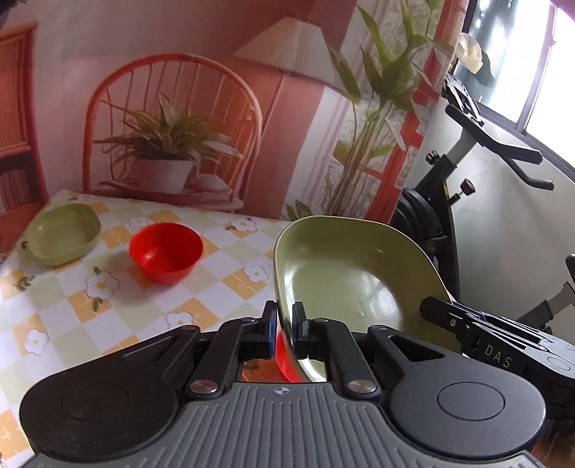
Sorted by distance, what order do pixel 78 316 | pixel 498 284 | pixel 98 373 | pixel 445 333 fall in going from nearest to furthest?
pixel 98 373
pixel 445 333
pixel 78 316
pixel 498 284

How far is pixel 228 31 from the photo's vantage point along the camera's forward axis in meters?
0.39

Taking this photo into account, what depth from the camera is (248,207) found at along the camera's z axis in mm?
719

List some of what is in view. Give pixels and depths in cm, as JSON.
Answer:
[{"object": "green plate", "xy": [345, 274], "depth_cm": 21.3}, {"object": "red bowl", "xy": [166, 252], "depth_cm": 41.5}, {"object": "exercise bike", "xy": [443, 207], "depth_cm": 78.3}, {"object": "table", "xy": [65, 324], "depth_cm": 25.8}]

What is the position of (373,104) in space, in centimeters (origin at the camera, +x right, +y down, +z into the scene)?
(23.9, -36.6, 61.0)

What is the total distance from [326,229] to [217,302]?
23.5 cm

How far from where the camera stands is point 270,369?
12.53 inches

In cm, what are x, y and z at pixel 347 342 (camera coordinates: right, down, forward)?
(2.2, 3.3, 8.4)

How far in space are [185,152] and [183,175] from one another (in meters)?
0.06

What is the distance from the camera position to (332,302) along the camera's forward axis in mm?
194

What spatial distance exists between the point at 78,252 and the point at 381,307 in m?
0.43

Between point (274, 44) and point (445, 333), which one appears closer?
point (445, 333)

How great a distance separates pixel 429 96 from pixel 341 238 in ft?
2.34

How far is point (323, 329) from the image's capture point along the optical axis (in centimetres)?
10.0

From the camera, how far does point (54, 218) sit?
36.9cm

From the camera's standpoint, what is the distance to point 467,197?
93.2 centimetres

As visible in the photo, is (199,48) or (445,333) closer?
(445,333)

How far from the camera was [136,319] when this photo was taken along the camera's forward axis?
1.026 ft
